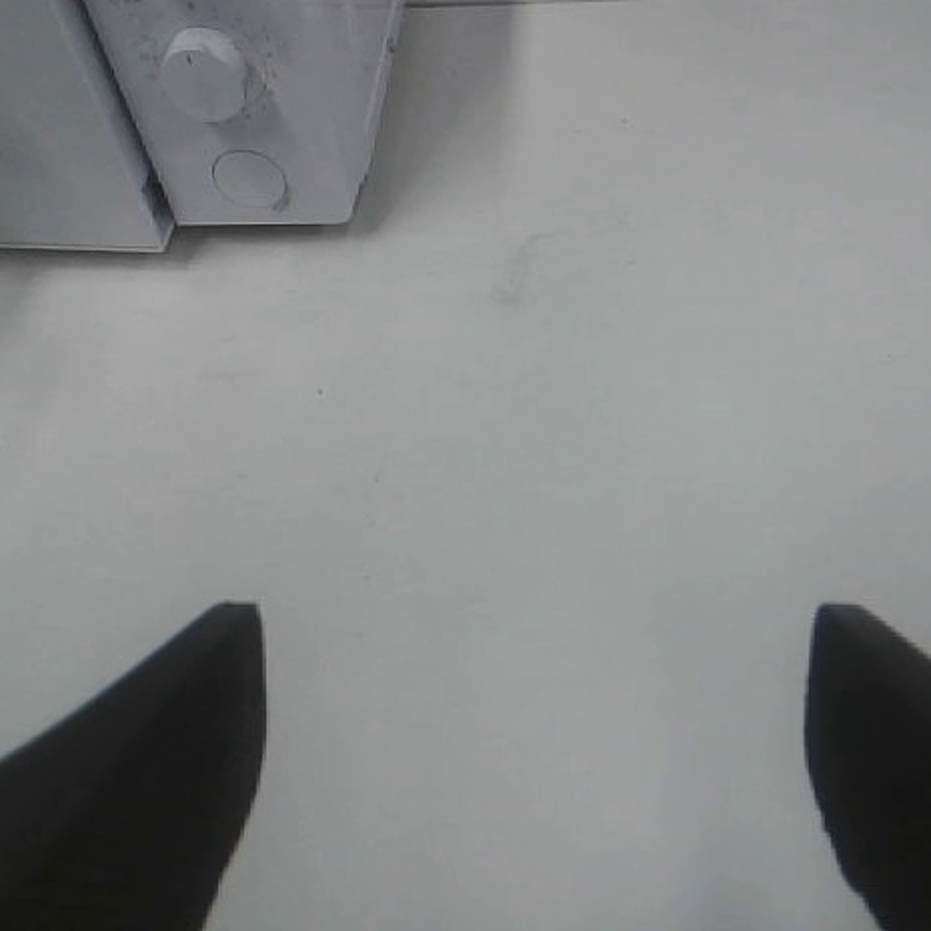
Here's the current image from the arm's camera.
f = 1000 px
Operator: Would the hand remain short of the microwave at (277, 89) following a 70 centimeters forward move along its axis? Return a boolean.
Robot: false
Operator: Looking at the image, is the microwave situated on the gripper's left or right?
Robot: Left.
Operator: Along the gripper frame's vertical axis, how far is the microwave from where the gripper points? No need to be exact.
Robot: 5 centimeters up in the wrist view.
